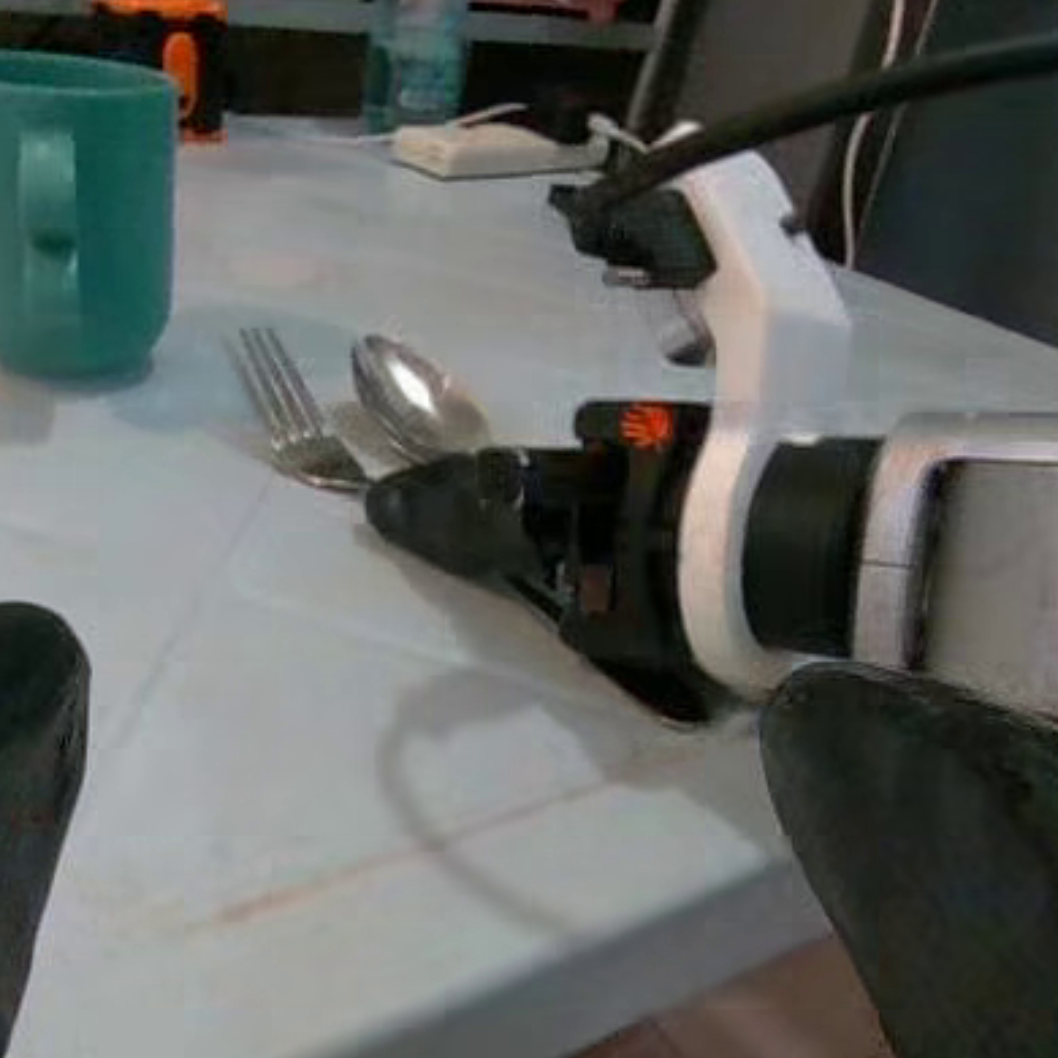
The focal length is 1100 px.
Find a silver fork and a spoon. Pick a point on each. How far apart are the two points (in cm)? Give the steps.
Silver fork: pixel (307, 448), depth: about 33.5 cm
Spoon: pixel (408, 394), depth: about 35.0 cm
Offset in the image plane: about 3.7 cm
Depth offset = 35.0 - 33.5 = 1.5 cm
Straight-line distance = sqrt(offset in the image plane^2 + depth offset^2) = sqrt(3.7^2 + 1.5^2) = 4.0 cm
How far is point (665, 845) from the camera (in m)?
0.21
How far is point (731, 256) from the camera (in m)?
0.21
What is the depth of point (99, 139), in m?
0.32
